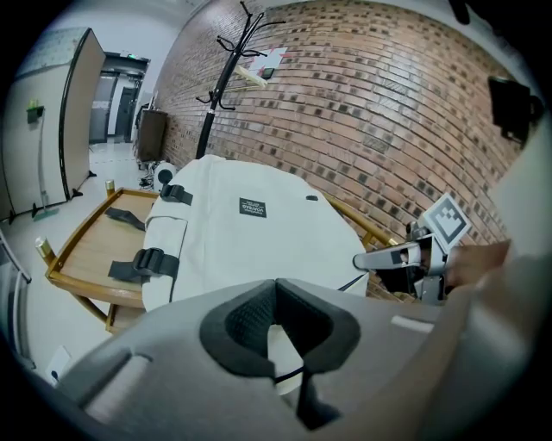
The point at [178, 264] from the point at [177, 232], distance?
Options: 0.024 metres | 0.175 metres | 0.046 metres | 0.090 metres
0.046 metres
Guess how far the point at [244, 193] is from the lens.
Options: 0.446 metres | 0.206 metres | 0.968 metres
0.206 metres
From where the camera sits, does the point at [293, 255] lie nearer than the point at [178, 264]?
Options: Yes | No
No
Between the point at [217, 172] and the point at [334, 173], what's the distance?
Options: 0.589 metres | 0.288 metres | 1.206 metres | 0.141 metres
0.589 metres
